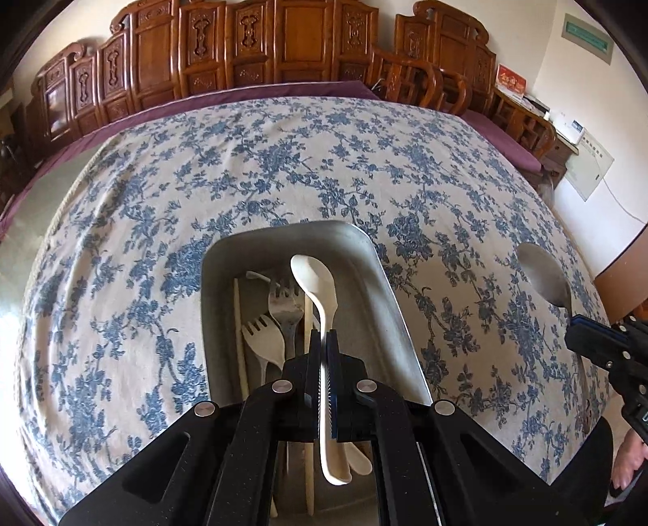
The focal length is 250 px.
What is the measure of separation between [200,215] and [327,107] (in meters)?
0.382

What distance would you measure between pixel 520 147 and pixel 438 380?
130.2cm

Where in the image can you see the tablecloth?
[57,297]

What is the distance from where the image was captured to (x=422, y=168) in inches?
13.47

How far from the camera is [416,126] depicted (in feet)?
1.449

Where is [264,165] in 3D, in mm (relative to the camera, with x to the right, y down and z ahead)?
(-80, -149, 307)

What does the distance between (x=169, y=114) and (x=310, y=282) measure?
101.6 cm

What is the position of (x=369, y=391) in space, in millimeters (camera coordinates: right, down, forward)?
(16, 40, 77)

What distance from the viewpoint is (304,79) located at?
2.912 feet

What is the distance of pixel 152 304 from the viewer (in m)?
0.190

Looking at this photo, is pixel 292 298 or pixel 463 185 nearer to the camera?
pixel 292 298

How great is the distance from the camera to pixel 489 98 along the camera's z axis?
0.963 metres

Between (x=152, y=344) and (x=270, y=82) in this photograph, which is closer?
(x=152, y=344)

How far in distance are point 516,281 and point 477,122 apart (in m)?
1.048

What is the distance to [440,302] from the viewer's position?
21.9 centimetres

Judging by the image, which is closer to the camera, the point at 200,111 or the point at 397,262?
the point at 397,262

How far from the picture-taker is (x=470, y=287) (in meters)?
0.232

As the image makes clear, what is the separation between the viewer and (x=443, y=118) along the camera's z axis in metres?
0.519
